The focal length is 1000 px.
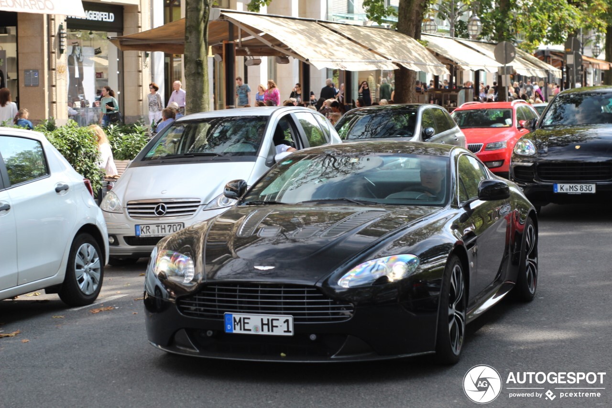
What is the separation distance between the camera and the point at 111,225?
33.8 ft

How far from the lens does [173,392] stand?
5.36 metres

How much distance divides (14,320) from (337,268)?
3.49m

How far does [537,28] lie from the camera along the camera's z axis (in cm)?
3556

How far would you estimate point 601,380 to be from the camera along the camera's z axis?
552 centimetres

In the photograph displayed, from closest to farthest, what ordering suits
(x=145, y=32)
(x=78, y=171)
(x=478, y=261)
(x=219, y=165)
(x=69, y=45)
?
(x=478, y=261) → (x=219, y=165) → (x=78, y=171) → (x=145, y=32) → (x=69, y=45)

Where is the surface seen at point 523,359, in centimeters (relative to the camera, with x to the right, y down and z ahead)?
(131, 94, 604)

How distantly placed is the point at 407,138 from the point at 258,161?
216 inches

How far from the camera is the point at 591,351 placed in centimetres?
624

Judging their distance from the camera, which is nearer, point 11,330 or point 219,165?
point 11,330

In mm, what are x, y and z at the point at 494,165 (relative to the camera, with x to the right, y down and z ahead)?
(3553, -721, 18859)

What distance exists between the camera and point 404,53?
73.9 feet

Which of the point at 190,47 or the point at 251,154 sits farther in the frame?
the point at 190,47

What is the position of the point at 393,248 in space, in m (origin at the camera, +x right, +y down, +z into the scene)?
(0.49, 0.25, 5.62)

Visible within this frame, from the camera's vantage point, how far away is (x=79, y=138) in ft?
45.0

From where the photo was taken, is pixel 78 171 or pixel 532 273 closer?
pixel 532 273

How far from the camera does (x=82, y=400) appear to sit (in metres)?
5.27

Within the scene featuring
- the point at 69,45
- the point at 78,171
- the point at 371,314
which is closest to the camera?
the point at 371,314

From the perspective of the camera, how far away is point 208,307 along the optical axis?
5.53 meters

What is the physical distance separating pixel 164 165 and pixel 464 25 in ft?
106

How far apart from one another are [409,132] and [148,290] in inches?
422

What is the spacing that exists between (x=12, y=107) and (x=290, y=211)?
1418cm

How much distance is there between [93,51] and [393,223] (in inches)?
919
